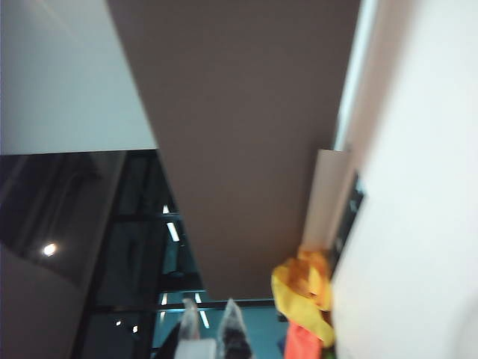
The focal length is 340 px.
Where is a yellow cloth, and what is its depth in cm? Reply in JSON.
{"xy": [301, 283], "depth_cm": 85.2}
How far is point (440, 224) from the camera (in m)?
0.323
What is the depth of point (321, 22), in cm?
43.5
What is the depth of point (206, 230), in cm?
81.1
